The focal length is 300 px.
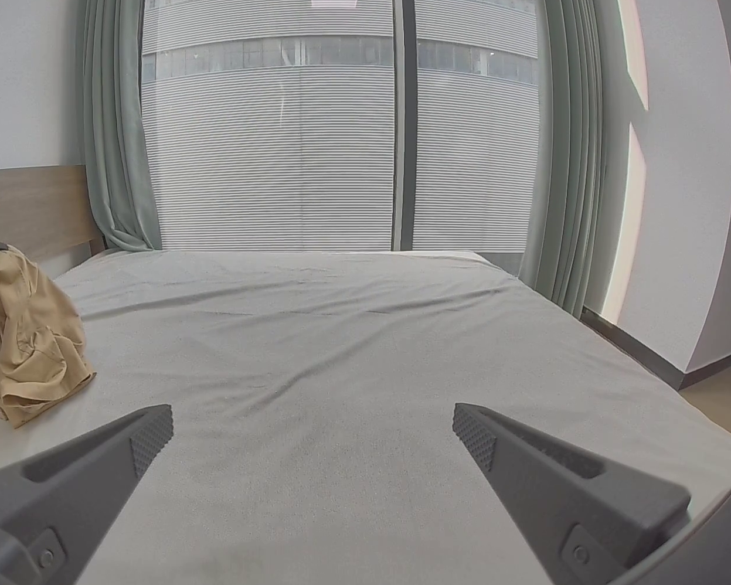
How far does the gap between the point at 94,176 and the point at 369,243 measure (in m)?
1.487

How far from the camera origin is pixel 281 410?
49.2 cm

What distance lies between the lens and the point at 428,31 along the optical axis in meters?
1.188

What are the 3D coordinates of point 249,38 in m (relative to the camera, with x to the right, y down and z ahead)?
(-0.548, -1.286, 1.137)

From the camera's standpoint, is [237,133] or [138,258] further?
[237,133]

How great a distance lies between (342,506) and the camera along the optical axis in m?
0.344

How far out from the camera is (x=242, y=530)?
0.961 feet

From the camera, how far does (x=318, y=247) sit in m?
1.609

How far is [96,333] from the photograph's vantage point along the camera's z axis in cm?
59.8

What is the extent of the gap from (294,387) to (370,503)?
10.19 inches

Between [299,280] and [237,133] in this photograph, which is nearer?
[299,280]

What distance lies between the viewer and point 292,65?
1.237m

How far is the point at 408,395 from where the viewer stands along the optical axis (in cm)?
55.0

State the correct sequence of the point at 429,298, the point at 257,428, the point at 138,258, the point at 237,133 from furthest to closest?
the point at 237,133, the point at 138,258, the point at 429,298, the point at 257,428

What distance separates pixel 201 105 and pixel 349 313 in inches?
52.45

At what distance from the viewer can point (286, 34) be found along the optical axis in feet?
3.832

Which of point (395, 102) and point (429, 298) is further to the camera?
point (395, 102)

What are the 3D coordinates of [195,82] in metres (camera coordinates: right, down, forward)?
(-0.847, -1.075, 1.166)

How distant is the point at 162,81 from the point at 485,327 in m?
1.837

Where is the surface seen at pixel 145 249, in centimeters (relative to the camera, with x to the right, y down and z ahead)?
(-113.7, -20.3, 130.5)

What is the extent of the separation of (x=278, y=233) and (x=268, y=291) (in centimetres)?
68.2

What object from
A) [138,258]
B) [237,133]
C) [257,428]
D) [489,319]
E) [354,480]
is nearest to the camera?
[354,480]

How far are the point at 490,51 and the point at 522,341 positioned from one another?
1477 millimetres
